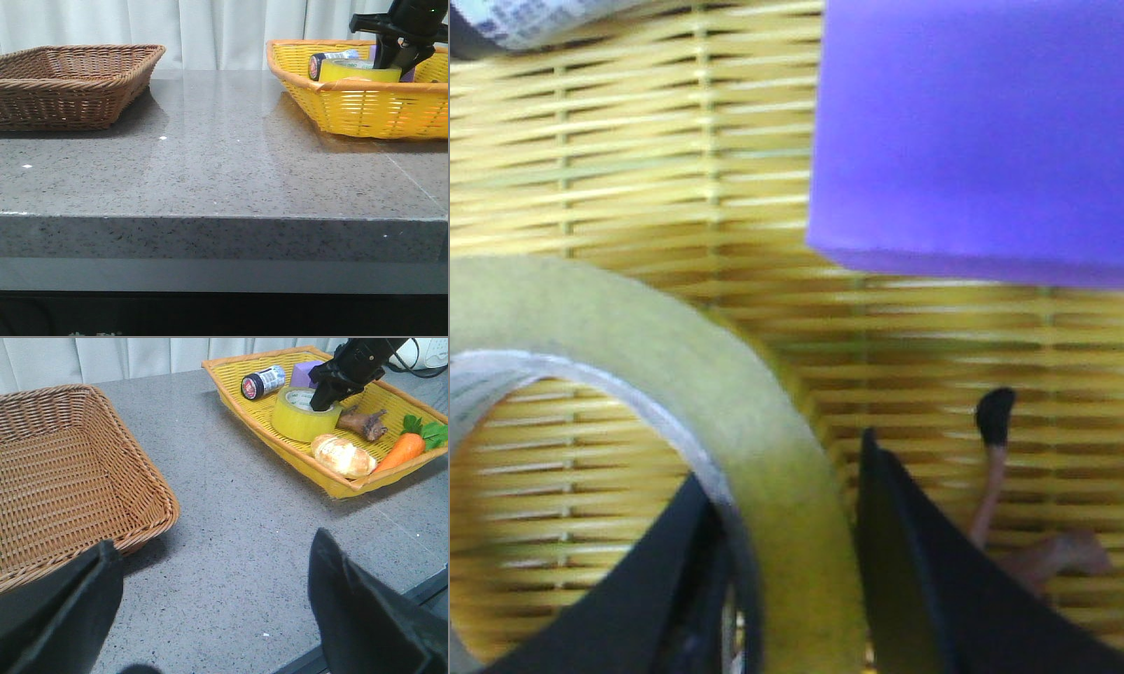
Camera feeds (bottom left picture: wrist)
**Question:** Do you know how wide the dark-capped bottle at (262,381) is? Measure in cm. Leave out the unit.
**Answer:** 4.4

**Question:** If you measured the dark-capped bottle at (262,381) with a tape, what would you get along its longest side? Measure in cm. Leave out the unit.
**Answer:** 9.4

